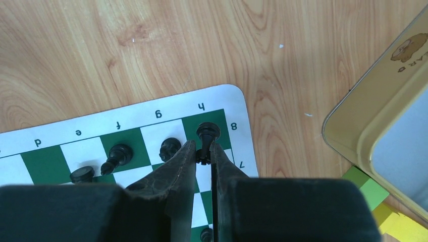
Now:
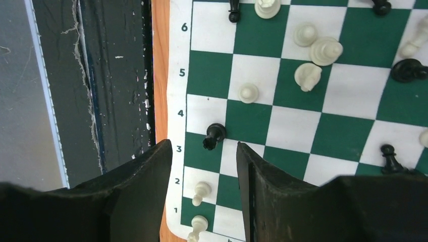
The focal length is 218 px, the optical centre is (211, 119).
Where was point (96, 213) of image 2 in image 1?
on the gripper
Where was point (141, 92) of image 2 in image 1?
out of view
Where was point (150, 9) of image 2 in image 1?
out of view
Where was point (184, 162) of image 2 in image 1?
out of view
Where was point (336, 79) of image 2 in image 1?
out of view
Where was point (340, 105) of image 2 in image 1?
out of view
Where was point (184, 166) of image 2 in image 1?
out of view
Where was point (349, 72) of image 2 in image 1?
out of view
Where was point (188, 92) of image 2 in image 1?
out of view
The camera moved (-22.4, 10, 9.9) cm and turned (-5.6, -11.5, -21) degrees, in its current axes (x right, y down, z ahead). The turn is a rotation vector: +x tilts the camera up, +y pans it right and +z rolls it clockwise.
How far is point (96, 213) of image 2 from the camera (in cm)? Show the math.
Same point in image 1: it moves with the camera, so can't triangulate
Depth ≈ 5.2 cm
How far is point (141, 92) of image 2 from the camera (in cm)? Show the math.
Same point in image 1: out of view, so can't triangulate
Depth ≈ 20.8 cm
